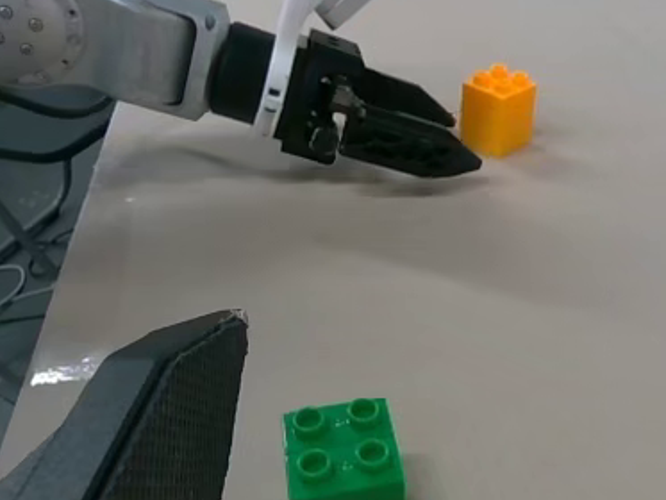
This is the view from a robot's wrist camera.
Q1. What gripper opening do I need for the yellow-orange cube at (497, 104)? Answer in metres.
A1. I'd say 0.041 m.

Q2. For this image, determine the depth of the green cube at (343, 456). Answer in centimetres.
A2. 18.9 cm.

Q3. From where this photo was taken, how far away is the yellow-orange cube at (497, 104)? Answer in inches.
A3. It's about 15.3 in away.

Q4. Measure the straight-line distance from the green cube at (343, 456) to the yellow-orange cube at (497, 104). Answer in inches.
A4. Around 9.8 in, point to point.

